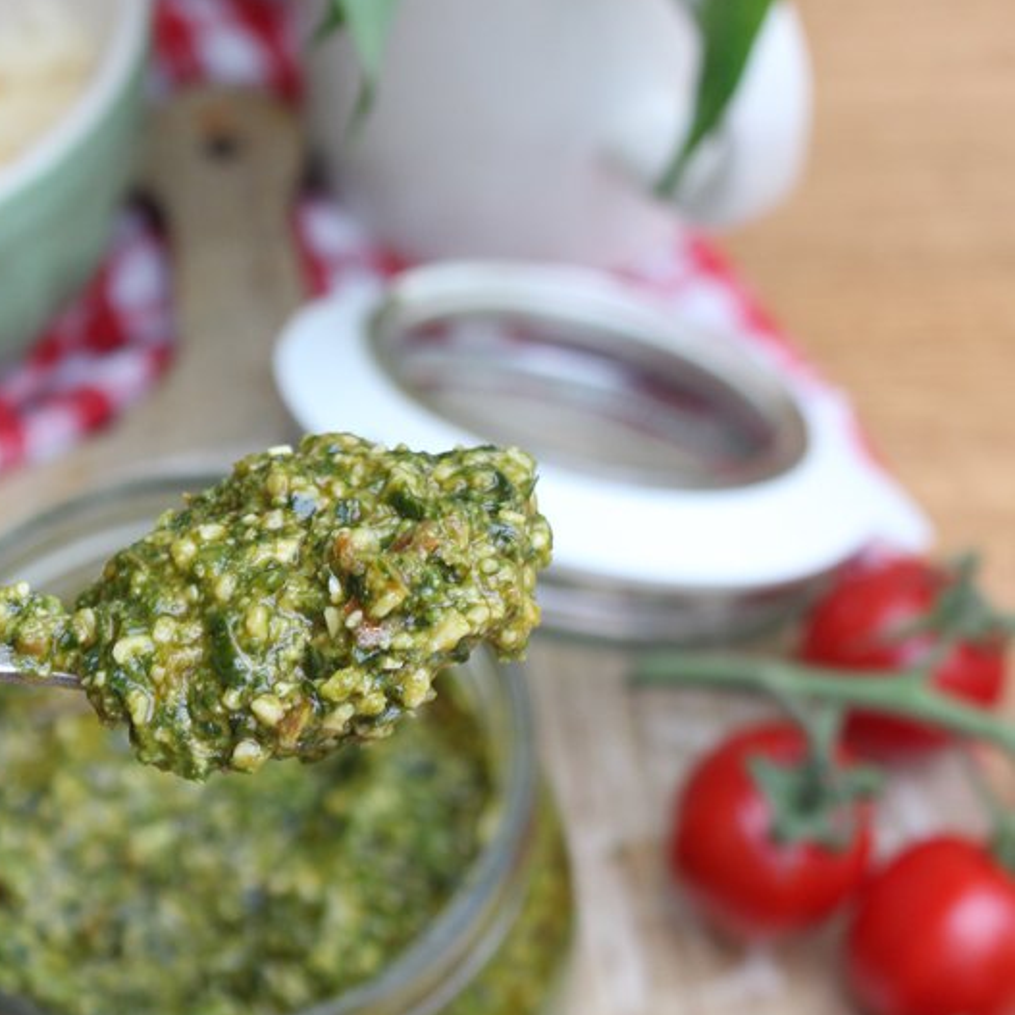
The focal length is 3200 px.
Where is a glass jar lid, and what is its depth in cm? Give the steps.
Pixel: (609, 440)
Edges: (307, 305), (925, 542)
Span in pixels = √((925 - 307)² + (542 - 305)²) = 662 px
Real span ≈ 11.5 cm
Depth = focal length × real span / span in pixels = 3200 × 11.5 / 662 = 55.6 cm
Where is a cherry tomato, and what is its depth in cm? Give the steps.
Pixel: (765, 844)
Edges: (740, 730), (786, 933)
Span in pixels = √((786 - 740)² + (933 - 730)²) = 208 px
Real span ≈ 3.3 cm
Depth = focal length × real span / span in pixels = 3200 × 3.3 / 208 = 50.8 cm
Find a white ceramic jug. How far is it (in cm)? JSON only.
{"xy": [561, 54], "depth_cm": 56.7}
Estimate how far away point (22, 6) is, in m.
0.612
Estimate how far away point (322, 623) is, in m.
0.398
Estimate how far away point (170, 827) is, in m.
0.476
